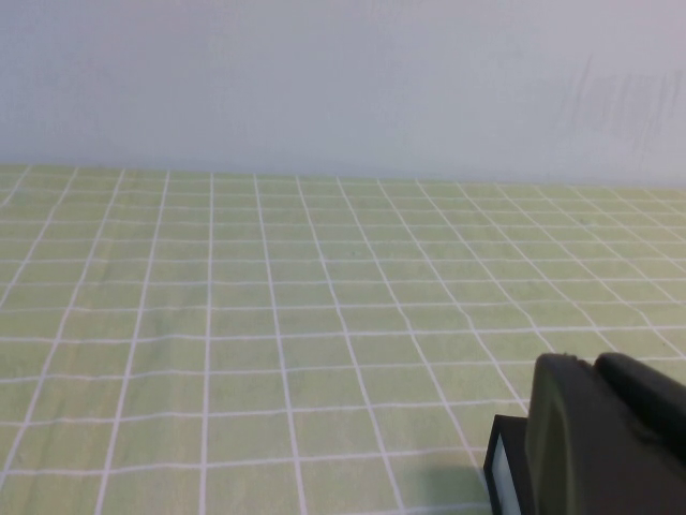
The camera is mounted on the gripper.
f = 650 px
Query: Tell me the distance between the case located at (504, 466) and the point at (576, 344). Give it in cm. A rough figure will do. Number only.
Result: 20
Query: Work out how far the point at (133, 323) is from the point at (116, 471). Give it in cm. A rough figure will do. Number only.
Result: 15
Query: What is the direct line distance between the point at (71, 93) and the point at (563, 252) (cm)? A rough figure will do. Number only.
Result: 54
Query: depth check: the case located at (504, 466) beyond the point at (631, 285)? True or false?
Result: false
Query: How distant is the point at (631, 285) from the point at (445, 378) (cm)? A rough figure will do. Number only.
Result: 25
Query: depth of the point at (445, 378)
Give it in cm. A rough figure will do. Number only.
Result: 44
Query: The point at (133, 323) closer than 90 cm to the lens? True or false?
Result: true
